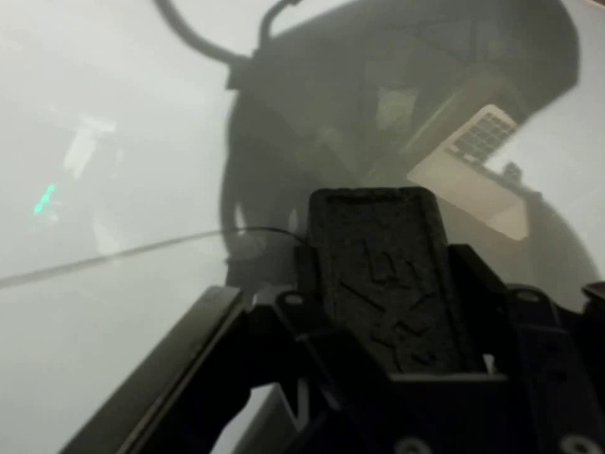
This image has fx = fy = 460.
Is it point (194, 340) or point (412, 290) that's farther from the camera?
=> point (412, 290)
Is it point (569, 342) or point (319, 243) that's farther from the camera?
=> point (319, 243)
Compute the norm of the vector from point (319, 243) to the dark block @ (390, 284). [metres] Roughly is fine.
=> 0.03 meters
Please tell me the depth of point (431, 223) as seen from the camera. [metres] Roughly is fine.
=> 0.16 meters
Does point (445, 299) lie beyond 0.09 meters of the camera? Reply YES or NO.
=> YES
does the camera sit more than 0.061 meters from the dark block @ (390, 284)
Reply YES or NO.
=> YES
